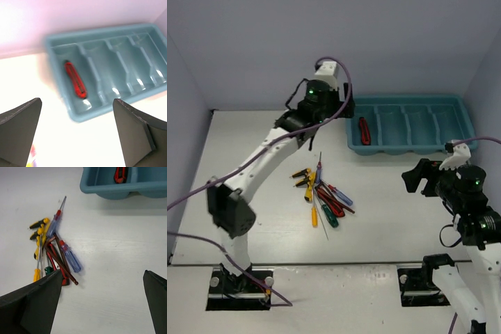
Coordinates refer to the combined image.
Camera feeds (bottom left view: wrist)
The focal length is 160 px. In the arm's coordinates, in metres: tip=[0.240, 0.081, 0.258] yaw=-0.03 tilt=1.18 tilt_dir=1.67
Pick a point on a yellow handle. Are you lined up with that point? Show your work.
Yellow handle: at (37, 274)
Where the gripper would land, going straight down: (138, 290)
Offset right in the image ≈ -0.293 m
Offset up in the image ≈ 0.051 m
Image right, in the arm's axes = (cos(yaw), sin(yaw)) = (cos(-0.03), sin(-0.03)) = (1.000, -0.030)
Image up, in the arm's axes = (-sin(yaw), cos(yaw)) = (0.030, 1.000)
Move = offset right × image right + offset up × image up = -0.293 × (1.000, -0.030) + 0.051 × (0.030, 1.000) = (-0.291, 0.060) m
Goal = tip + move = (0.240, 0.081) + (-0.291, 0.060) = (-0.051, 0.141) m
Distance to move = √((-0.291)² + 0.060²) = 0.297 m
Lined up (within 0.02 m)? 0.297 ≥ 0.02, so no
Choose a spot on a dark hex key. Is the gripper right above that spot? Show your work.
Dark hex key: at (61, 264)
Where the gripper would land, going straight down: (138, 290)
Offset right in the image ≈ -0.208 m
Offset up in the image ≈ 0.077 m
Image right, in the arm's axes = (cos(yaw), sin(yaw)) = (cos(-0.03), sin(-0.03)) = (1.000, -0.030)
Image up, in the arm's axes = (-sin(yaw), cos(yaw)) = (0.030, 1.000)
Move = offset right × image right + offset up × image up = -0.208 × (1.000, -0.030) + 0.077 × (0.030, 1.000) = (-0.206, 0.083) m
Goal = tip + move = (0.240, 0.081) + (-0.206, 0.083) = (0.034, 0.164) m
Distance to move = √((-0.206)² + 0.083²) = 0.222 m
Lined up (within 0.02 m)? 0.222 ≥ 0.02, so no
